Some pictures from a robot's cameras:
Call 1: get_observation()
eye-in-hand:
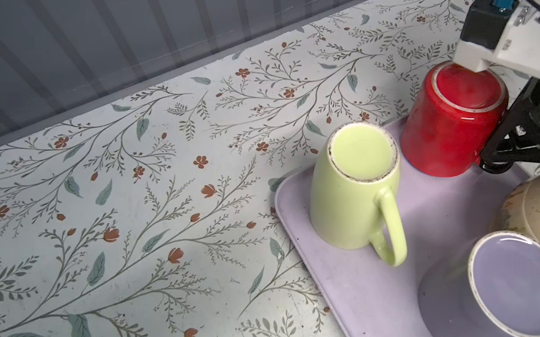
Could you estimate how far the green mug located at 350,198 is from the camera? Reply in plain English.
The camera sees the green mug located at 350,198 at a depth of 0.226 m.
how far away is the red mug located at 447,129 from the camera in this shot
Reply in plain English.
The red mug located at 447,129 sits 0.268 m from the camera.
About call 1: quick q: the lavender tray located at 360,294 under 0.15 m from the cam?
no
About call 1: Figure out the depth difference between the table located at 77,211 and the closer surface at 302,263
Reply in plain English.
With the surface at 302,263 set to zero depth, the table located at 77,211 sits at 0.065 m.
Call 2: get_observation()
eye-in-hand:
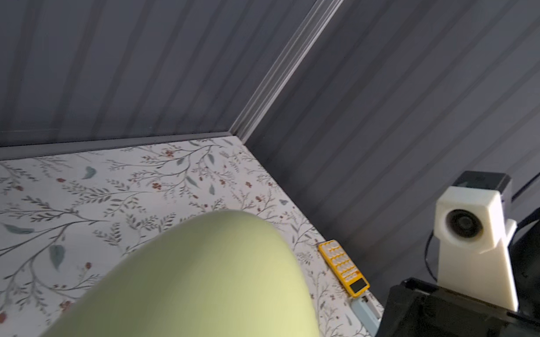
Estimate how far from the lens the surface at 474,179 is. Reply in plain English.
In camera coordinates, the surface at 474,179 has a depth of 0.171 m.
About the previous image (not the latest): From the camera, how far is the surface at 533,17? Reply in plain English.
Measured from the camera, the surface at 533,17 is 0.209 m away.
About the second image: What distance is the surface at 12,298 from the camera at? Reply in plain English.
The surface at 12,298 sits 0.319 m from the camera.
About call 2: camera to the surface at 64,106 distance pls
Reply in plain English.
The surface at 64,106 is at a depth of 0.471 m.
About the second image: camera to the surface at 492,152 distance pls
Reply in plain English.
The distance between the lens and the surface at 492,152 is 0.552 m.
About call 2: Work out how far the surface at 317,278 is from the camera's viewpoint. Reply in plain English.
The surface at 317,278 sits 0.600 m from the camera.
